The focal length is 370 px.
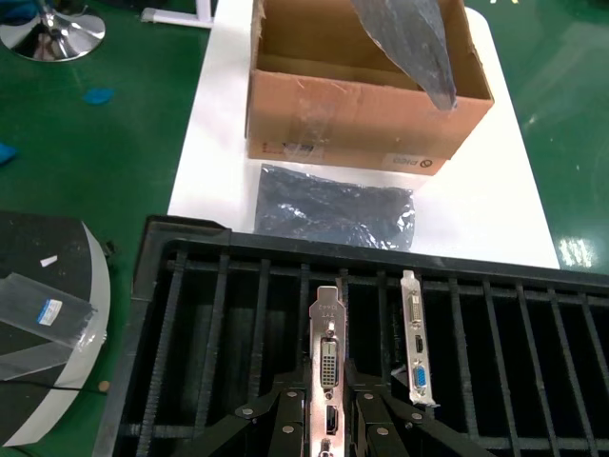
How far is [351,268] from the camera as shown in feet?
1.236

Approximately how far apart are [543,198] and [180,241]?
1763mm

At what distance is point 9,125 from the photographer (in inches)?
48.98

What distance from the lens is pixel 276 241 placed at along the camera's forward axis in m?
0.365

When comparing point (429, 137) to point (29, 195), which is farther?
point (29, 195)

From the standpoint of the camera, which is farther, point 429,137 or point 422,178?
point 422,178

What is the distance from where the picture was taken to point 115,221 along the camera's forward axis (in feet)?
3.857

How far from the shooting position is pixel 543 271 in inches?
15.90

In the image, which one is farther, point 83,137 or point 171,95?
point 171,95

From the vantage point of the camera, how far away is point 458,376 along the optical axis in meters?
0.355

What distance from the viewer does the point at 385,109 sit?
1.561ft

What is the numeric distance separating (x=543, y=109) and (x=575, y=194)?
52.4cm

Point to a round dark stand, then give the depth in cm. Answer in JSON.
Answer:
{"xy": [43, 245], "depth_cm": 85.5}

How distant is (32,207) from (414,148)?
116.6 cm

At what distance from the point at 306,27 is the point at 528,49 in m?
2.112

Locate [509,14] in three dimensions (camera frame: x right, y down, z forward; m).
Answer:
(1.246, -1.325, 2.261)

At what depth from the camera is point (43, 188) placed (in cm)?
117.3

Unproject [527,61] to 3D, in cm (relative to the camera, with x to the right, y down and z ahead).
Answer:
(124.8, -95.6, 208.1)
